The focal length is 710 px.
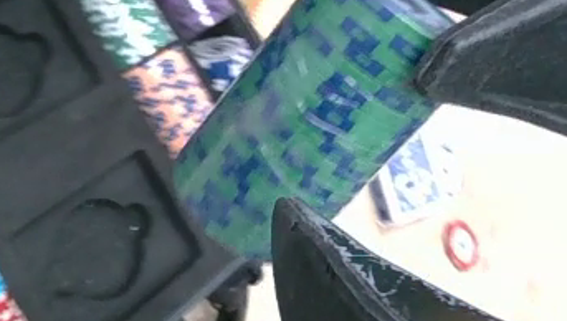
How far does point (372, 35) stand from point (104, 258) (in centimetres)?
26.5

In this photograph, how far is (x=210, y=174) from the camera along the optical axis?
172 mm

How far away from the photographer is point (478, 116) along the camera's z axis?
2.248ft

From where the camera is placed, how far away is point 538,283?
0.685 meters

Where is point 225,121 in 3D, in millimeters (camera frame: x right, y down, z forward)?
(-14, -9, 170)

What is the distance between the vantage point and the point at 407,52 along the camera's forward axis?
14.6cm

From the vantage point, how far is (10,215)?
1.052ft

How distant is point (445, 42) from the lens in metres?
0.140

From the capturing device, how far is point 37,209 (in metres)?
0.331

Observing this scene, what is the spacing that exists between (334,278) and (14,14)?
1.004ft

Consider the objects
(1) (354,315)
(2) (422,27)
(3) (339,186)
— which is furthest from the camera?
(3) (339,186)

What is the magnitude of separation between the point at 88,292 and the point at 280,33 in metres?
0.244

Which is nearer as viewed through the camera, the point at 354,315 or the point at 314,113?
the point at 354,315

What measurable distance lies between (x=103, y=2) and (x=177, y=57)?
0.165 ft

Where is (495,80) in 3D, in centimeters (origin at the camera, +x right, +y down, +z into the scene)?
(4.1, -1.6, 14.9)

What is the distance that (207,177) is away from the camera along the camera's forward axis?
172 mm

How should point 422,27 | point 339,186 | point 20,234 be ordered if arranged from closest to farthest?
1. point 422,27
2. point 339,186
3. point 20,234

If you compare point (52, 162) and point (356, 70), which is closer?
point (356, 70)

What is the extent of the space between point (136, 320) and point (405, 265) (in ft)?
0.897

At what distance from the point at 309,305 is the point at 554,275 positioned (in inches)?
25.09

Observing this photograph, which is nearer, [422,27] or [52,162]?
[422,27]

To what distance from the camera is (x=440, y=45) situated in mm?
140

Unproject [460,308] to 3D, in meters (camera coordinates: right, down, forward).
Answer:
(0.022, 0.018, 0.097)
